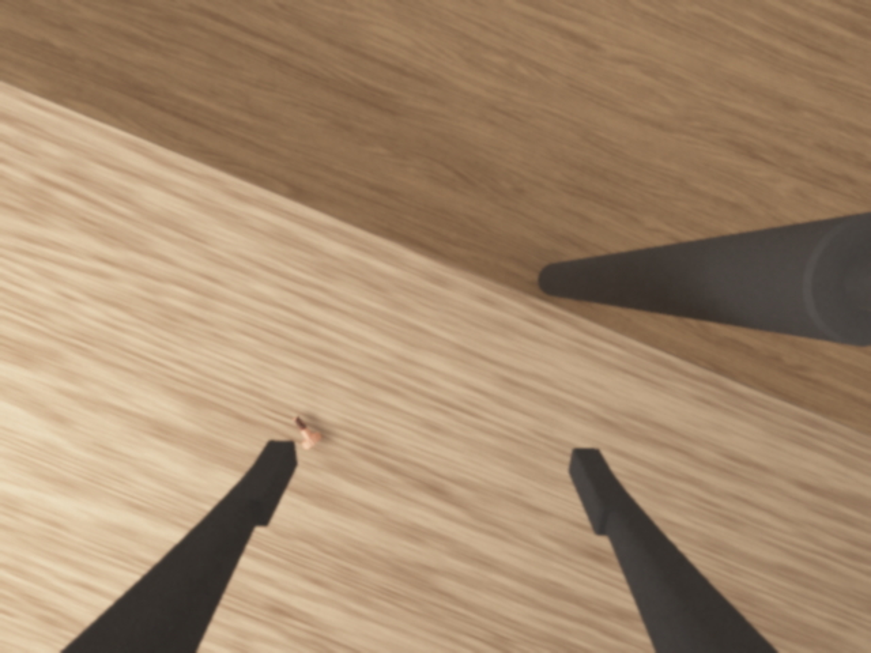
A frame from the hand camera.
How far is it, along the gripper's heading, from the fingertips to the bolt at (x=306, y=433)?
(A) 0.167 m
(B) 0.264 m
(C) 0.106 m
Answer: (A) 0.167 m
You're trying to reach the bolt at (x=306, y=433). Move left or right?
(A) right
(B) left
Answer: (B) left
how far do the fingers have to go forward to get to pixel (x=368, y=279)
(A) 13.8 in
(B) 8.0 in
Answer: (B) 8.0 in
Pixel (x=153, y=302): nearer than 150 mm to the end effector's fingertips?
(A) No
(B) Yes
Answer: (A) No
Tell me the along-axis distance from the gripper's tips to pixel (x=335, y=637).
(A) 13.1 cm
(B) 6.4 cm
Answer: (A) 13.1 cm
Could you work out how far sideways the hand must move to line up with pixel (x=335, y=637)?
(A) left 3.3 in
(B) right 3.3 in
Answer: (A) left 3.3 in
